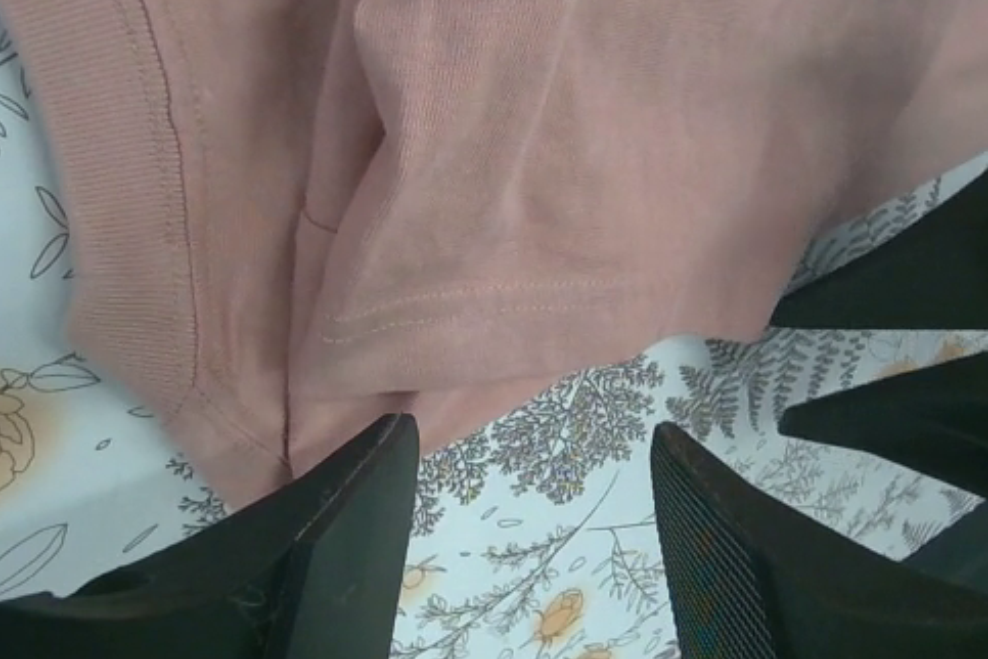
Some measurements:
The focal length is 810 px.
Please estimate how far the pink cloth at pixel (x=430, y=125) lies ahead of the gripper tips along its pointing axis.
Estimated 3.1 cm.

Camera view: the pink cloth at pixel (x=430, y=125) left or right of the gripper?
Looks like left.

